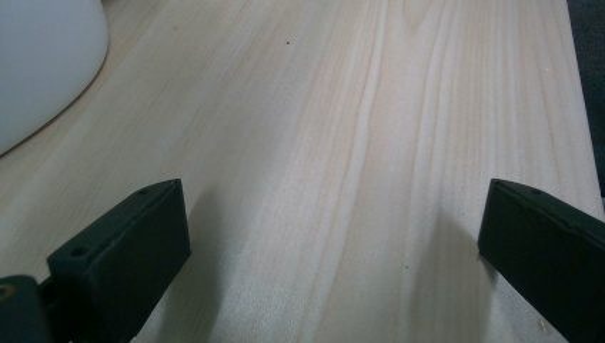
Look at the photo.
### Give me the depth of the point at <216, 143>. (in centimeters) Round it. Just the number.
11

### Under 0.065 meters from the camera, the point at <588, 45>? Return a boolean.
False

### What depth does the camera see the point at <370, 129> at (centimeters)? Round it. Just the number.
12

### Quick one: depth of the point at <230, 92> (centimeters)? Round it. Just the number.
13

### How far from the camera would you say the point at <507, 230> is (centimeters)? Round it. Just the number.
7

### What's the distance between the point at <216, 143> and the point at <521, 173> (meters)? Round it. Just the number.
0.11

